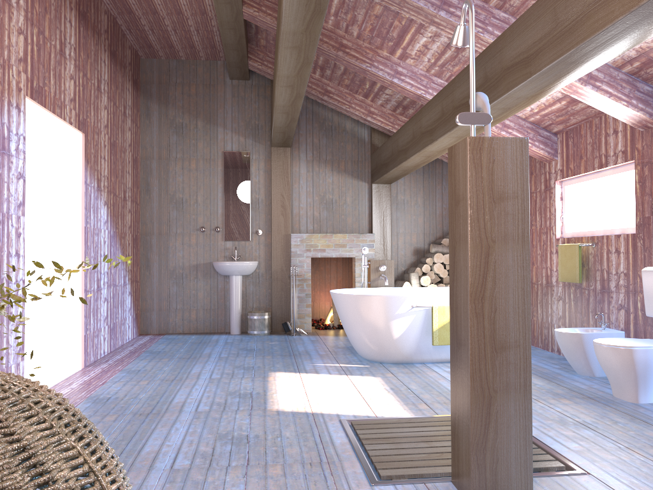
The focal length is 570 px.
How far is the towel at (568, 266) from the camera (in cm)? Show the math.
Endpoints: (570, 243), (571, 282)
Actual span ≈ 36.4 cm
Span in pixels = √((571 - 570)² + (282 - 243)²) = 39 px
Depth = focal length × actual span / span in pixels = 570 × 36.4 / 39 = 532.0 cm
